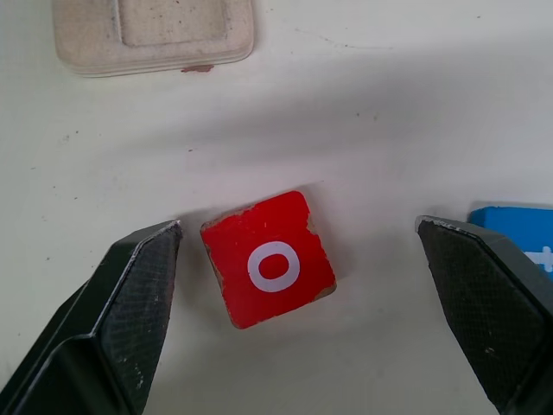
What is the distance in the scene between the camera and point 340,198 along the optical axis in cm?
11.0

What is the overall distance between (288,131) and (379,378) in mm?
80

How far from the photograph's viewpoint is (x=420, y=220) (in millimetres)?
105

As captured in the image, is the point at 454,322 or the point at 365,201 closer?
the point at 454,322

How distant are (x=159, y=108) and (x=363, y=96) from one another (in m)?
0.068

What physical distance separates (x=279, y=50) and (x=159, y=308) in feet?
0.292

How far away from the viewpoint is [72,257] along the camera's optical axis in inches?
4.02

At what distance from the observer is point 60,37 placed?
106 mm

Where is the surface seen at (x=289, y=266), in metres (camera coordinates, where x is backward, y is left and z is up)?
(-0.097, -0.005, -0.017)

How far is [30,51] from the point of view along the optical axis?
107mm

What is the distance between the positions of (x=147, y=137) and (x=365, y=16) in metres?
0.086

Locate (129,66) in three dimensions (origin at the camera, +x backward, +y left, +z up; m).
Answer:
(-0.107, 0.045, 0.044)

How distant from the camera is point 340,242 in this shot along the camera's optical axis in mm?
107

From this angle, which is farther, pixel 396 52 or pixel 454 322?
pixel 396 52

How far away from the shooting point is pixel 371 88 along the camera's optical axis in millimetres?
116

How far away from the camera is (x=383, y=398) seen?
9.9 cm

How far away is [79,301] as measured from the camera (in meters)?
0.061

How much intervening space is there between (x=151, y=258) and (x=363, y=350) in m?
0.067

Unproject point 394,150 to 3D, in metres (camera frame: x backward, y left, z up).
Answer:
(-0.113, -0.041, 0.019)
